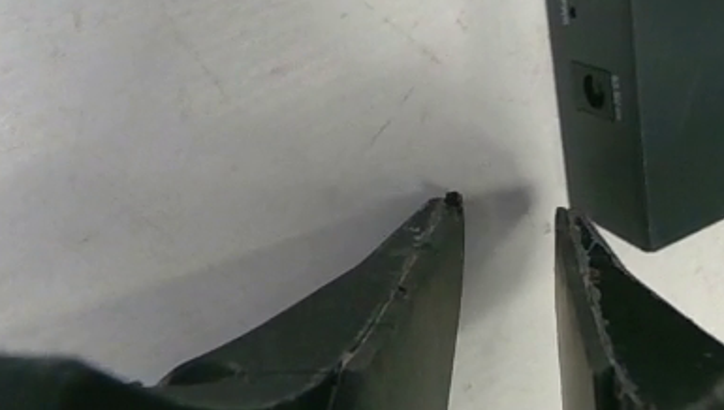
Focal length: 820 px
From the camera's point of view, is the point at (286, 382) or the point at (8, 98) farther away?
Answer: point at (8, 98)
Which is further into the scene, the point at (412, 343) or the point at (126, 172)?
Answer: point at (126, 172)
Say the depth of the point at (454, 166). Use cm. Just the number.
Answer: 15.1
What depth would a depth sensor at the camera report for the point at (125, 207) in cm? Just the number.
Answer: 13.3
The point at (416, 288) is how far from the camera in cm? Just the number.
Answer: 10.4
